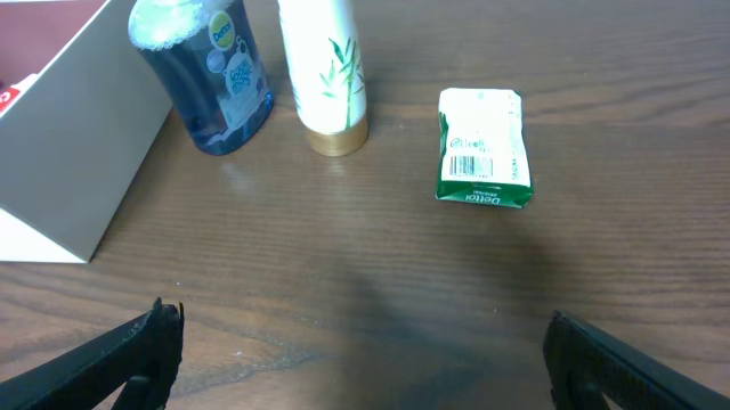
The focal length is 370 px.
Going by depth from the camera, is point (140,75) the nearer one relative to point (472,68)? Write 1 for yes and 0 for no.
1
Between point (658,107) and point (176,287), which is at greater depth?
Point (658,107) is further away.
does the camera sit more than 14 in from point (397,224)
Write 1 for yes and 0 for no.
0
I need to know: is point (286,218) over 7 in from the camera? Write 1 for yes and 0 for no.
1
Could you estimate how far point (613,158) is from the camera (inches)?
About 10.0 in.
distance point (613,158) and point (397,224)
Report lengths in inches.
I'd say 6.3 in.
